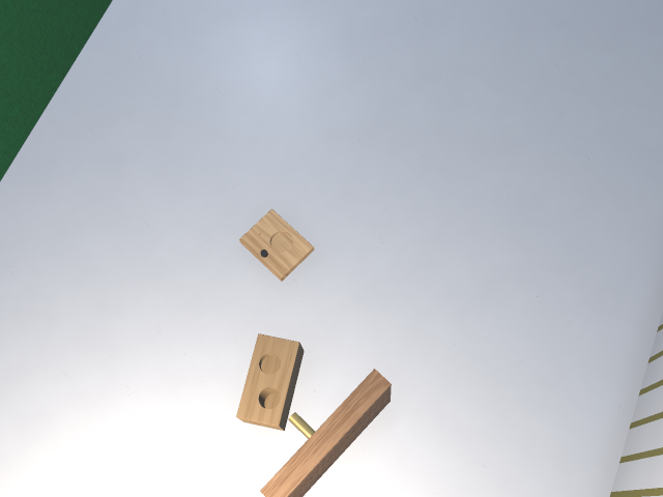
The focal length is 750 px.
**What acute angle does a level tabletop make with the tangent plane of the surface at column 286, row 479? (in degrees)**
0 deg

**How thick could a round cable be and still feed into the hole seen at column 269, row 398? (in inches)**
1.1 inches

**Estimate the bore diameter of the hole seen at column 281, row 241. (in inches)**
1.3 inches

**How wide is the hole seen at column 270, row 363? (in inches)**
1.1 inches

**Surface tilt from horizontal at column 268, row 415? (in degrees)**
0 deg

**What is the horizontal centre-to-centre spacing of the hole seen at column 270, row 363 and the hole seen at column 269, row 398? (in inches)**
1.8 inches

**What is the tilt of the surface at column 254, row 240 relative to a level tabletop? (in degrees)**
1 deg

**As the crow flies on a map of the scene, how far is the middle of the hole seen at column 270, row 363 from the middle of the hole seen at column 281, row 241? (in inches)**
7.4 inches

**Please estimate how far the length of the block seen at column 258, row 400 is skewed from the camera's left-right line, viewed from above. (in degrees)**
77 deg

